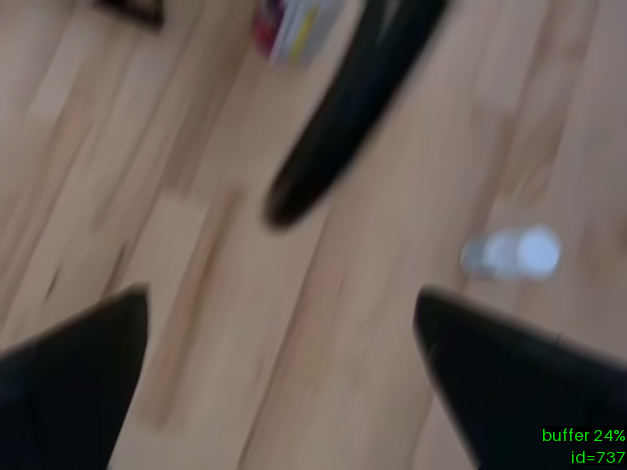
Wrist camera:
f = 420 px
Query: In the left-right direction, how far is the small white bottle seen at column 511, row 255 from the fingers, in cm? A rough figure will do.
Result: 18 to the right
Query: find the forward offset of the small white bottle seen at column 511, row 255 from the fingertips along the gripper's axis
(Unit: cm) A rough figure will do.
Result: 19
